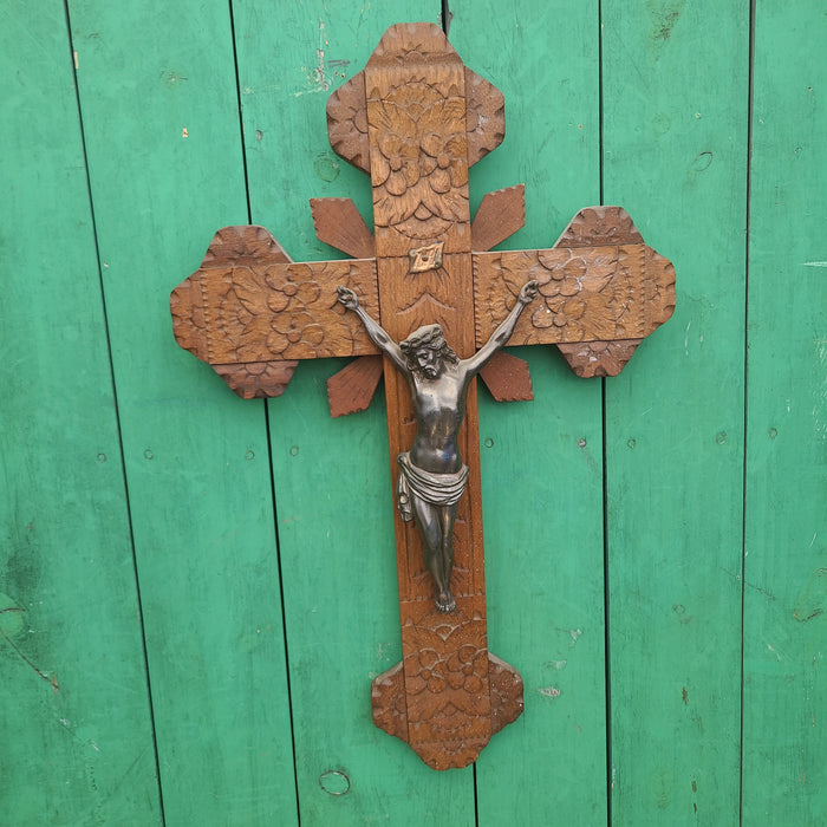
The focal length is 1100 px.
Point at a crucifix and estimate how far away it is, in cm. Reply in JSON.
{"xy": [425, 349], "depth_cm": 75.7}
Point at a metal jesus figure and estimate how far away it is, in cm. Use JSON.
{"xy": [436, 428], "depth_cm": 77.2}
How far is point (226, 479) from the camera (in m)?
0.83
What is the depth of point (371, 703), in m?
0.85
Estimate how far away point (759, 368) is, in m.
0.84
